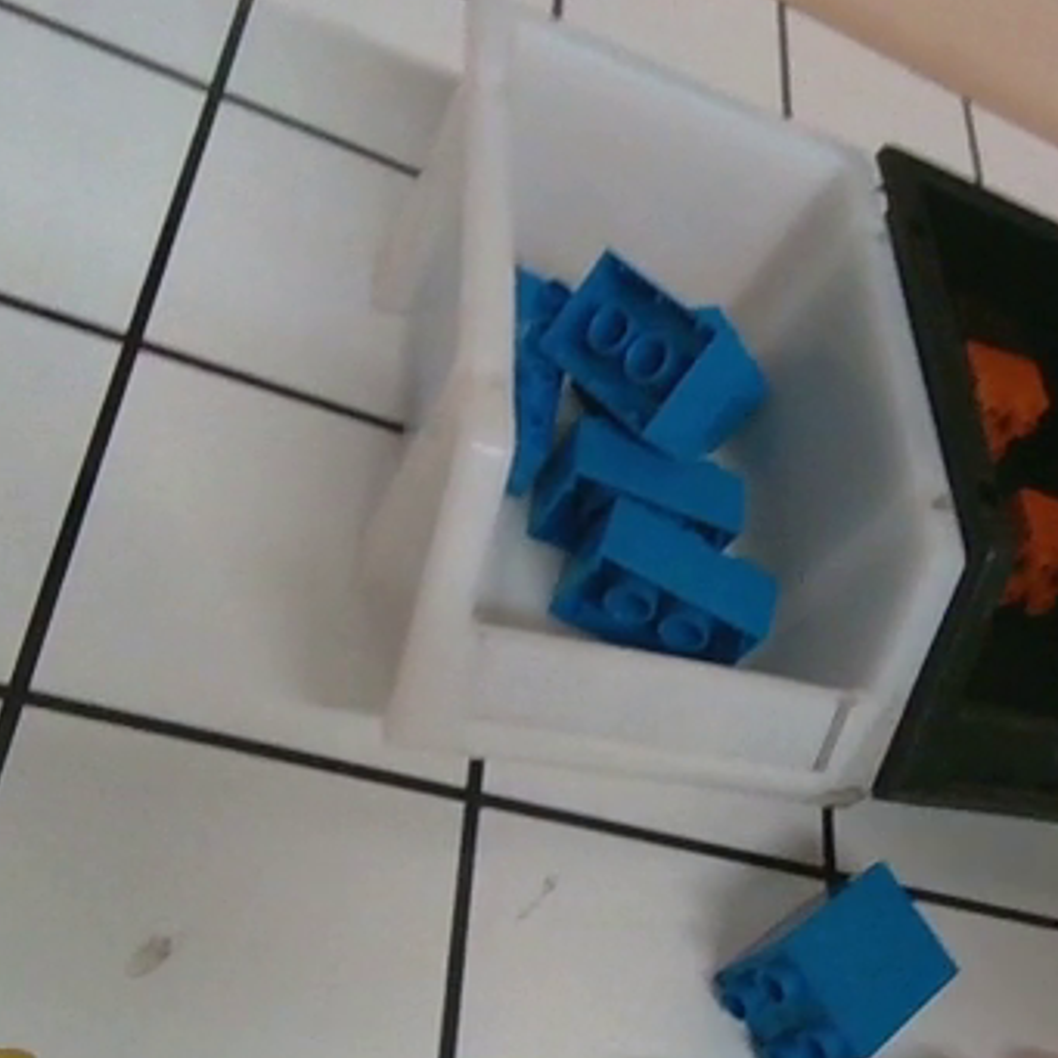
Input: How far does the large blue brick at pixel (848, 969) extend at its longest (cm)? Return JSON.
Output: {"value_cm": 4.8}
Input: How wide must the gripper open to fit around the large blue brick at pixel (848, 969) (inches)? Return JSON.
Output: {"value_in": 1.3}
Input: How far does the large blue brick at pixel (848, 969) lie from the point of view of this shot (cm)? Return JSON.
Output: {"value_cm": 27.5}
